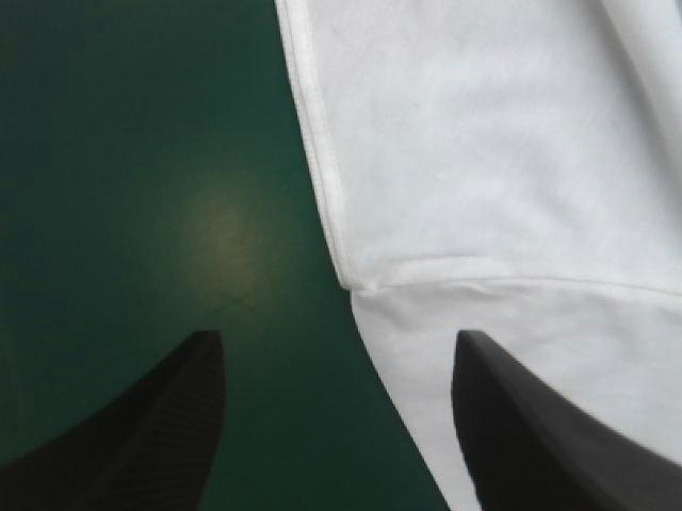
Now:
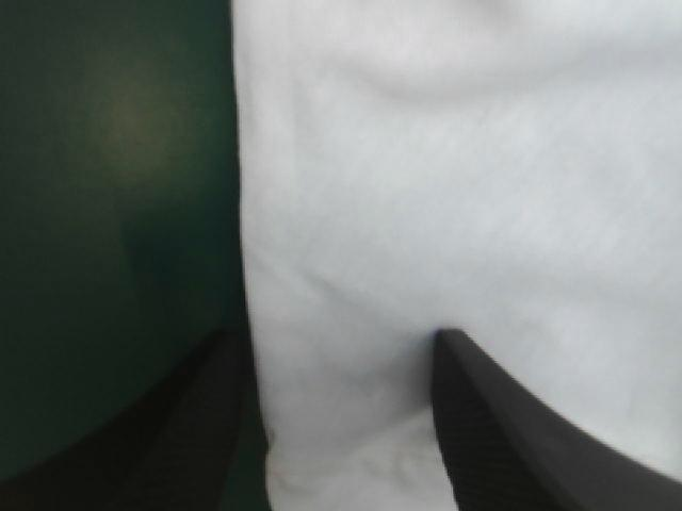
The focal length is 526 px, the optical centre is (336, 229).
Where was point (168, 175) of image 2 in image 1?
[168, 130]
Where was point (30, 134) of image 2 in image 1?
[101, 124]
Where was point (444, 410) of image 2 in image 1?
on the gripper
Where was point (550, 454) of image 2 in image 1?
on the gripper
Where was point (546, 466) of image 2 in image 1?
on the gripper
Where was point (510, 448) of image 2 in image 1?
on the gripper
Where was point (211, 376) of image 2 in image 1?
on the gripper
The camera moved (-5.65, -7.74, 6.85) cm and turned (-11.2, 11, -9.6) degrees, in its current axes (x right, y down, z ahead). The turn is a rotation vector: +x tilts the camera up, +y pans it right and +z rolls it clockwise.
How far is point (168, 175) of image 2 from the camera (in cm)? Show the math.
Same point in image 1: (168, 130)
Lens distortion: small
Without the rotation = (168, 130) rotated by (11.2, -11, 9.6) degrees = (64, -37)
Disparity in y = -37 - 175 = -212 px
Pixels from centre = -37 - 229 = -266 px
Depth = (focal length * move down - pixels from centre * move ahead) / disparity = (526 * (-7.74) - (-266) * 6.85) / (-212) = (-4071.24 - (-1822.1)) / (-212) = -2249.14 / (-212) = 10.6 cm
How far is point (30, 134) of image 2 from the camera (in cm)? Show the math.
Same point in image 1: (101, 124)
Lens distortion: small
Without the rotation = (101, 124) rotated by (11.2, -11, 9.6) degrees = (-22, -64)
Disparity in y = -64 - 134 = -198 px
Pixels from centre = -64 - 229 = -293 px
Depth = (focal length * move down - pixels from centre * move ahead) / disparity = (526 * (-7.74) - (-293) * 6.85) / (-198) = (-4071.24 - (-2007.05)) / (-198) = -2064.19 / (-198) = 10.4 cm
